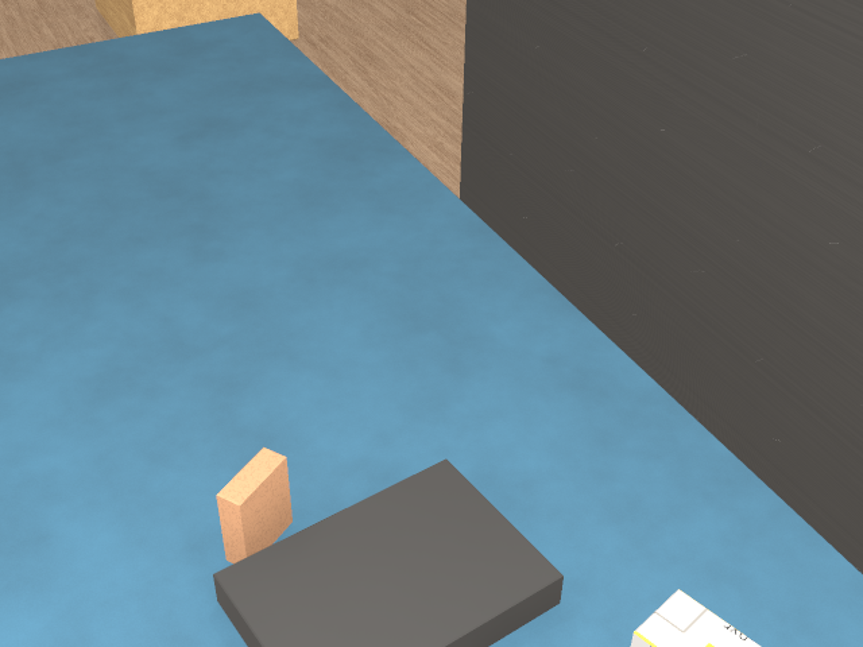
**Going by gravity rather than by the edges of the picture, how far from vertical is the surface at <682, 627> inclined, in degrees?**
90

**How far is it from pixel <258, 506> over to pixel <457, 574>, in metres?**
0.11

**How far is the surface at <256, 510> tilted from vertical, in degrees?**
0

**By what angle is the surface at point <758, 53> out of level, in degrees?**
90

